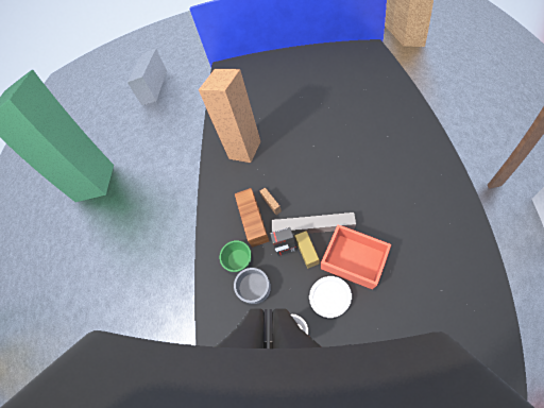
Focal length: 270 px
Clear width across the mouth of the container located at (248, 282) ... 0.05m
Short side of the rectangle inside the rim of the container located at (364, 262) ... 0.07m
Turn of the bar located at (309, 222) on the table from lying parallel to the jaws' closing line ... 1°
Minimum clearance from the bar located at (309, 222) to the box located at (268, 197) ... 0.02m
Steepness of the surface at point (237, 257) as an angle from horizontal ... 1°
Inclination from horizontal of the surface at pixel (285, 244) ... 89°
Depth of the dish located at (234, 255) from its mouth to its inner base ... 0.02m
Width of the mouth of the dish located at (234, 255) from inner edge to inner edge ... 0.05m
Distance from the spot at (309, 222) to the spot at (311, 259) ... 0.07m
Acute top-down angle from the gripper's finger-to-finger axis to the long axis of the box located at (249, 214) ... 73°
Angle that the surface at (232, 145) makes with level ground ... 90°
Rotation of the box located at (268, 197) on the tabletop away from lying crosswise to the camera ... 56°
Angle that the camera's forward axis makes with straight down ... 30°
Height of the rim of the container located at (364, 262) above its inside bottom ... 0.03m
